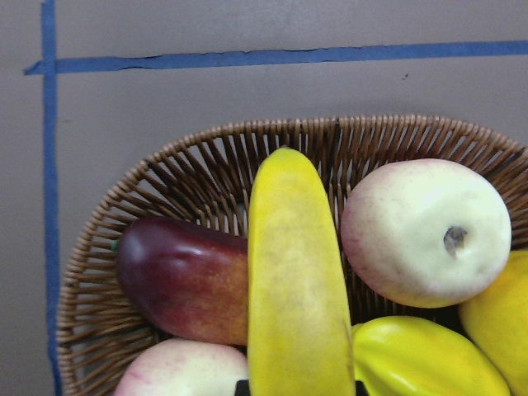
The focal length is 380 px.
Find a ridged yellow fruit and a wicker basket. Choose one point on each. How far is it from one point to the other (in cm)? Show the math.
Ridged yellow fruit: at (299, 342), depth ≈ 13.0 cm
Wicker basket: at (196, 181), depth ≈ 23.2 cm
Gap across the image ≈ 8.0 cm
Depth gap = 23.2 - 13.0 = 10.2 cm
Straight-line distance = sqrt(gap across the image^2 + depth gap^2) = sqrt(8.0^2 + 10.2^2) = 13.0 cm
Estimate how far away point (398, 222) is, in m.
0.178
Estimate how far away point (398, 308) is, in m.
0.233
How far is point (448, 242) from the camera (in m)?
0.177
